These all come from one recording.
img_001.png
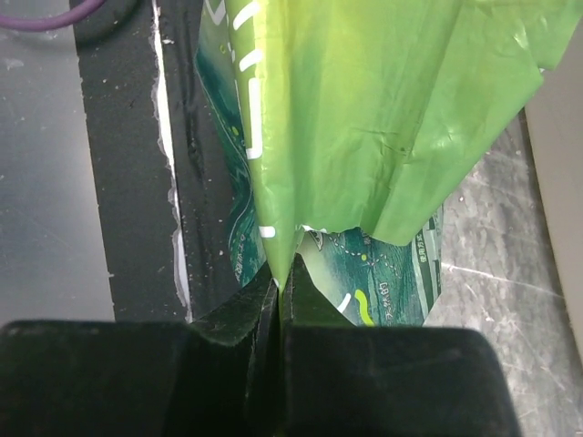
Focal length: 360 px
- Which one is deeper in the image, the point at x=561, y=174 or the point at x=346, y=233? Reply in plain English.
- Looks like the point at x=561, y=174.
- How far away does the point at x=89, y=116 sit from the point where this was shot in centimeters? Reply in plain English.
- It's 25.1 cm away.
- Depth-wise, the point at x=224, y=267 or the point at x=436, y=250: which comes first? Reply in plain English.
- The point at x=436, y=250 sits closer.
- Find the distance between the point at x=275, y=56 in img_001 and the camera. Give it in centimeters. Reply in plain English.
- Estimated at 9.7 cm.
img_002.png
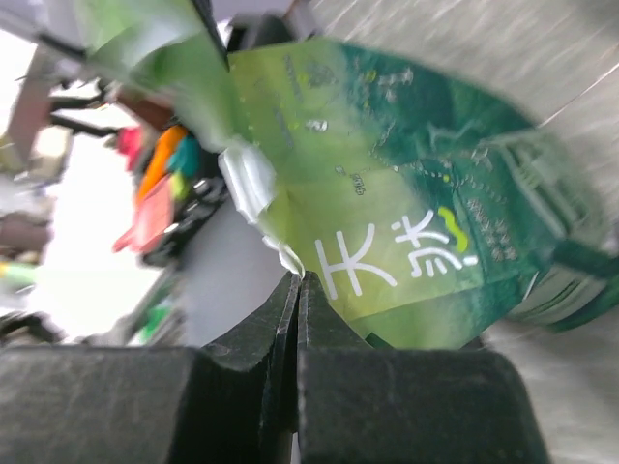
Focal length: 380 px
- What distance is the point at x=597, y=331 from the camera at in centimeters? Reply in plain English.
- Depth: 22.8 cm.
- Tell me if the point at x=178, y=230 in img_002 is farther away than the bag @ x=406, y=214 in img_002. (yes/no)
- Yes.
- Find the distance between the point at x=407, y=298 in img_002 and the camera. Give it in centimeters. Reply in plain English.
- I'd estimate 15.8 cm.
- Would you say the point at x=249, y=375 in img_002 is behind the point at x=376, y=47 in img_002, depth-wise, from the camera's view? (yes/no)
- No.
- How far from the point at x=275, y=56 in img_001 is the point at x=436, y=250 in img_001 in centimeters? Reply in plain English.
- It comes to 13.4 cm.
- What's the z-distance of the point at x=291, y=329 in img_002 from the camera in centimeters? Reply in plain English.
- Around 8.8 cm.
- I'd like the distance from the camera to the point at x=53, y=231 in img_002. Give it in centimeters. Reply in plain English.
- 225.2 cm from the camera.
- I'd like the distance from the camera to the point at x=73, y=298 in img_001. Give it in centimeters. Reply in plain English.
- It's roughly 25.5 cm from the lens.
